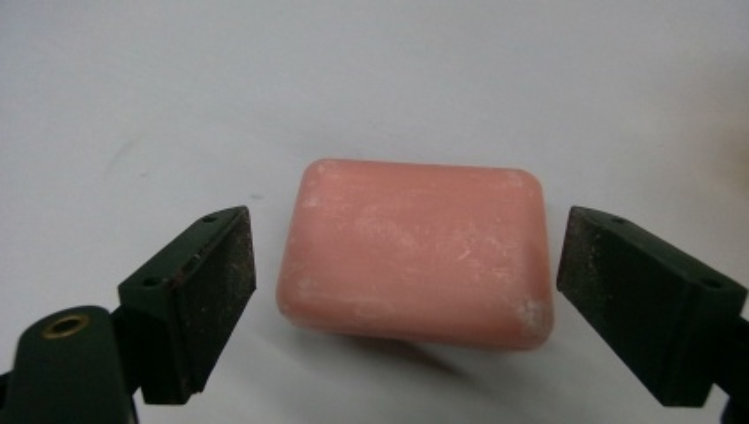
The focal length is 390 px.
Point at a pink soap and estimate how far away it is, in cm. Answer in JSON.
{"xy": [414, 264], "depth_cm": 10.6}
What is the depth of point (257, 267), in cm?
14.0
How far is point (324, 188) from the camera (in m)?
0.12
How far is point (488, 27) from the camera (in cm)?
18.9
